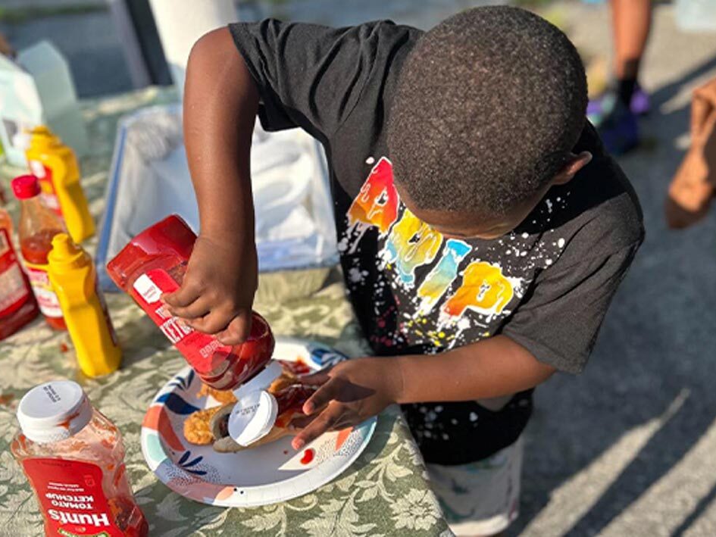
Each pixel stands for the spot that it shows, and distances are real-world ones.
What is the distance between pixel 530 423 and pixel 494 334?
3.79ft

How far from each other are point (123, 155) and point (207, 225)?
0.55 metres

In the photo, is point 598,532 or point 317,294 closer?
point 317,294

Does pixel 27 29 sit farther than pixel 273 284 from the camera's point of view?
Yes

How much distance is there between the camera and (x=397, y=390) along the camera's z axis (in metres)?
1.10

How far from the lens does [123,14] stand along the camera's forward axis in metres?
2.30

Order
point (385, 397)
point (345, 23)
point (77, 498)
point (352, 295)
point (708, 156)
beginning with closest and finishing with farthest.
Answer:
point (77, 498)
point (385, 397)
point (352, 295)
point (708, 156)
point (345, 23)

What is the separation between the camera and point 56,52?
172 centimetres

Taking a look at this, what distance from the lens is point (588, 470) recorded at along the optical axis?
2.09 meters

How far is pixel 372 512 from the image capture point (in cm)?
100

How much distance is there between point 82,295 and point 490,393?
605 mm

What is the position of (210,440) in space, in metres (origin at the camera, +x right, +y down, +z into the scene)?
(-0.20, 0.24, 1.11)

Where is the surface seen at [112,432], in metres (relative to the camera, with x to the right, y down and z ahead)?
(-0.29, 0.19, 0.95)

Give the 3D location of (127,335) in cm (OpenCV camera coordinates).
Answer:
(-38, 11, 133)

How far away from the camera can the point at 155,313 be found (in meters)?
1.03

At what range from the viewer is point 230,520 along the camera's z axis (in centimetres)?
100

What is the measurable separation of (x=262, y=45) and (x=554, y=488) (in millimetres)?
1424

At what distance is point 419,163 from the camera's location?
2.75 feet

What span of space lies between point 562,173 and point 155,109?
1.04 metres

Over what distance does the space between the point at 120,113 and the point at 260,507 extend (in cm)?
123

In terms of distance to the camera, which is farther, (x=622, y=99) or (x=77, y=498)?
(x=622, y=99)

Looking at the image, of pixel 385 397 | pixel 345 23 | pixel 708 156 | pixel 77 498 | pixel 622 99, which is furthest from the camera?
pixel 345 23

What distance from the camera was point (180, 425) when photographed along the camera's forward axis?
114cm
